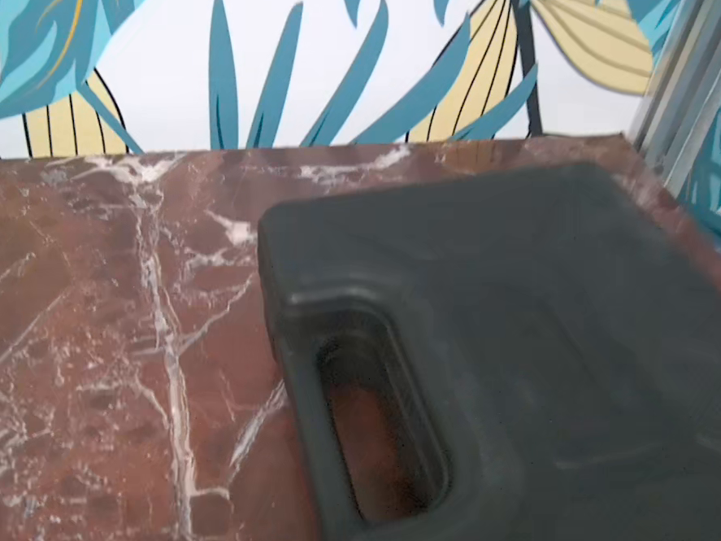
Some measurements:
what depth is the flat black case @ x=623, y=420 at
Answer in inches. 7.3 inches
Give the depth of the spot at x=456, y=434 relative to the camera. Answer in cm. 17.9 centimetres
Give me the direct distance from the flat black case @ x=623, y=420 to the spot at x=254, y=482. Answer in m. 0.149 metres
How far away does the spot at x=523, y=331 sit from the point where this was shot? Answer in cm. 21.3 centimetres
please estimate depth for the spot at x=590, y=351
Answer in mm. 207 millimetres
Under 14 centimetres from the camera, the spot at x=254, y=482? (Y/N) N
